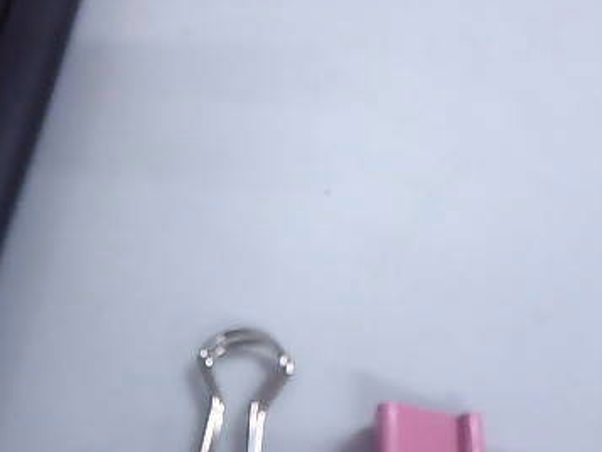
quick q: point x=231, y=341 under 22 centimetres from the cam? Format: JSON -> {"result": true}
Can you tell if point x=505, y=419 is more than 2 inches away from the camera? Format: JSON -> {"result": true}
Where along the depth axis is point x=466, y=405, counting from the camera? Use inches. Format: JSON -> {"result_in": 4.4}
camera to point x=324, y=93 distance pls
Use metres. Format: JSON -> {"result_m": 0.143}
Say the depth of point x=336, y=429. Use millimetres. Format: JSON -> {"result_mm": 113}
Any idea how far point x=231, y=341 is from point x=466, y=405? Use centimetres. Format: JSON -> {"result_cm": 3.8}
